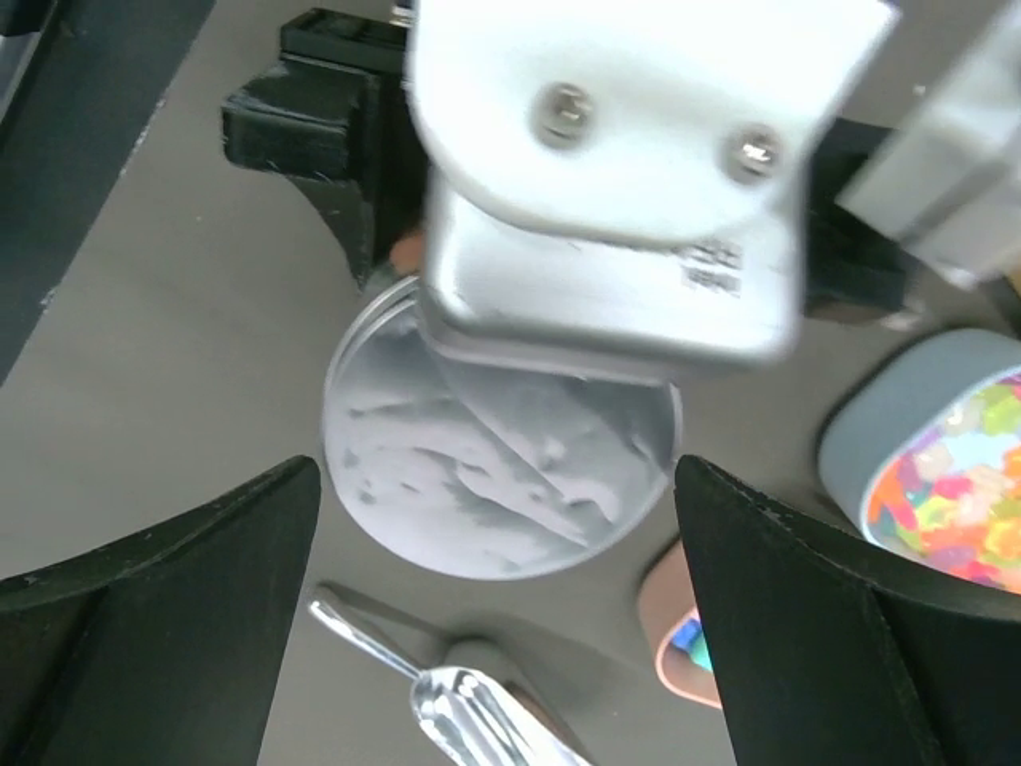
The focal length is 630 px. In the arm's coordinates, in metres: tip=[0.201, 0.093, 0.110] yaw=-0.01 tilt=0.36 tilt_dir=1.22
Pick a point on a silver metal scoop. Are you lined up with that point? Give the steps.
Silver metal scoop: at (469, 717)
Spot straight below the gripper: (494, 470)
Offset right in the picture ≈ -0.006 m
Offset up in the picture ≈ -0.208 m
Picture right, in the arm's axes = (cos(yaw), sin(yaw)) = (cos(-0.01), sin(-0.01)) = (1.000, -0.010)
Picture up, in the arm's axes = (-sin(yaw), cos(yaw)) = (0.010, 1.000)
Move = offset right × picture right + offset up × picture up = -0.006 × (1.000, -0.010) + (-0.208) × (0.010, 1.000) = (-0.008, -0.208) m
Target = tip + move = (0.201, 0.093) + (-0.008, -0.208) = (0.193, -0.115) m
Length of the move = √((-0.008)² + (-0.208)²) = 0.208 m
Lined up (within 0.02 m)? 0.208 ≥ 0.02, so no
